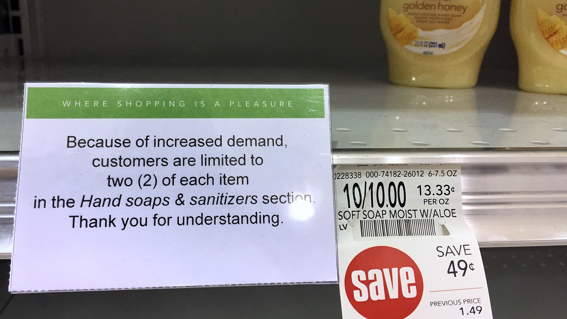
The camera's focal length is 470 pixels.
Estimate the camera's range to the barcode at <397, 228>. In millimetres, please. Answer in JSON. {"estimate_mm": 213}
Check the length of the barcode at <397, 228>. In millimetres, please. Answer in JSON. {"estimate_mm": 34}
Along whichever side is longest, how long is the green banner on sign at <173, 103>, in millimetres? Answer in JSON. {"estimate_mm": 121}
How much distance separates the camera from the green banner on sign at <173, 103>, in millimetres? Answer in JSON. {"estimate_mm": 191}
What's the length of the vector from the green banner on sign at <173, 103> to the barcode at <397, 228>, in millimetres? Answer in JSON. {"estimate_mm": 113}
